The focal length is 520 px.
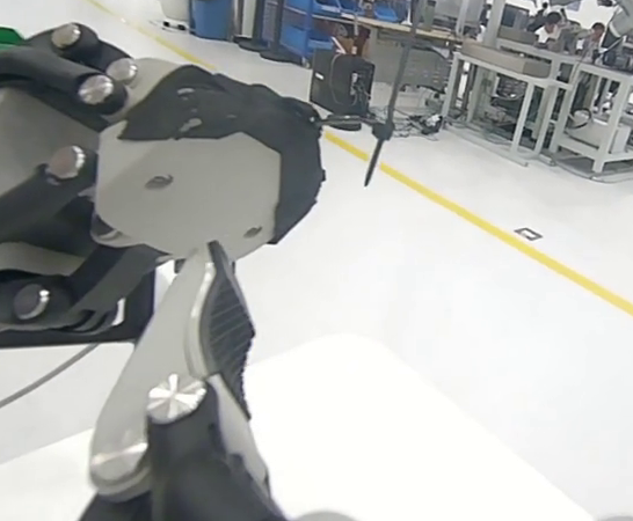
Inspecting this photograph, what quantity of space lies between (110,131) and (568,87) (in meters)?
4.091

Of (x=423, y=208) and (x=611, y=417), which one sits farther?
(x=423, y=208)

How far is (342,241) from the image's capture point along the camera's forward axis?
225.2cm

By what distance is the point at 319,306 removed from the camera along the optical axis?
1.841m

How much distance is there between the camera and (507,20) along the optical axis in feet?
13.458

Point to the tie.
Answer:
[385,133]

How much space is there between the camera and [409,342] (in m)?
1.713

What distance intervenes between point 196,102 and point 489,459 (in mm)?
450

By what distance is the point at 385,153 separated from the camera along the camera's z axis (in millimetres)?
3313

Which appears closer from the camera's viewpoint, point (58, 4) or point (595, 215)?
point (595, 215)

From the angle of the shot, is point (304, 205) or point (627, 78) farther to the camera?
point (627, 78)

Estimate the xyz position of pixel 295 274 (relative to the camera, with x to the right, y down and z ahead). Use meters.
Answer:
(-0.051, 0.044, 2.001)

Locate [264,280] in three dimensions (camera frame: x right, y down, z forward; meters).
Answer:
(-0.150, 0.061, 1.948)

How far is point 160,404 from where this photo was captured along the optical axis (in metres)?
0.091

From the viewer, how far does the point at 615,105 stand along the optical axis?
10.694 ft

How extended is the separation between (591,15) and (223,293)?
462.8 cm

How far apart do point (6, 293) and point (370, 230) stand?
2.246m

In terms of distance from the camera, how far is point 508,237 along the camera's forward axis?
2.451 m
